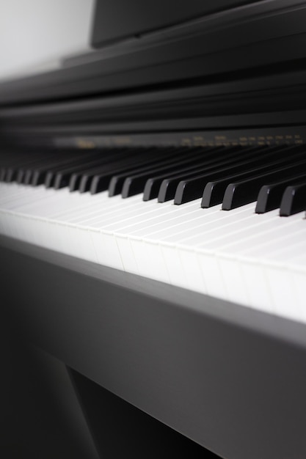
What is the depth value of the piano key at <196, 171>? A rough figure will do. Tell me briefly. Roughly 59 centimetres from the viewpoint.
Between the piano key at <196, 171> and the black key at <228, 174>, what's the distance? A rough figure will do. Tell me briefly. 3 centimetres or so.
